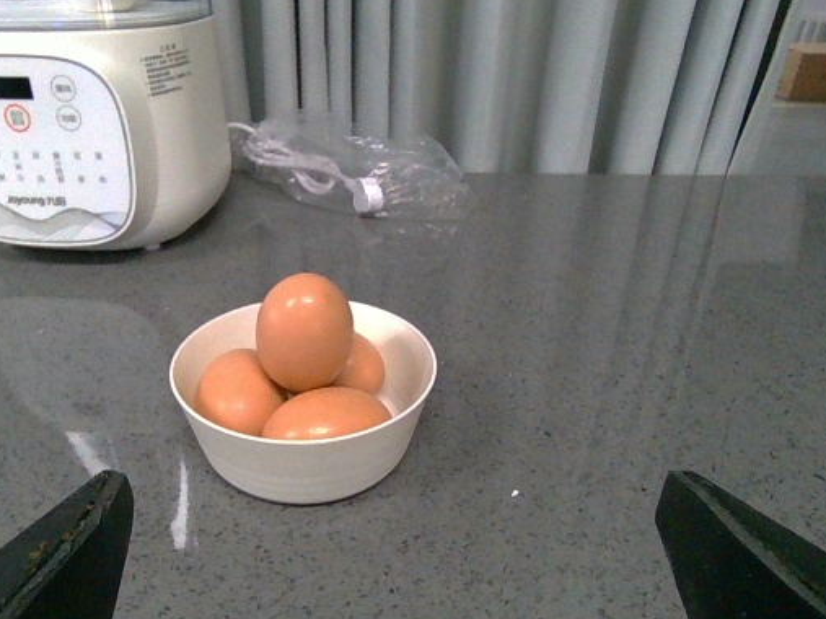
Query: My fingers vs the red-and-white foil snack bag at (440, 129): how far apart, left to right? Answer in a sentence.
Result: I can't find the red-and-white foil snack bag in this picture.
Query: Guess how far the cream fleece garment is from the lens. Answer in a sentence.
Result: No cream fleece garment in view, so I can't say.
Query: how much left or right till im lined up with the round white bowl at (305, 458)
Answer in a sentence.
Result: That's 1.8 centimetres left.
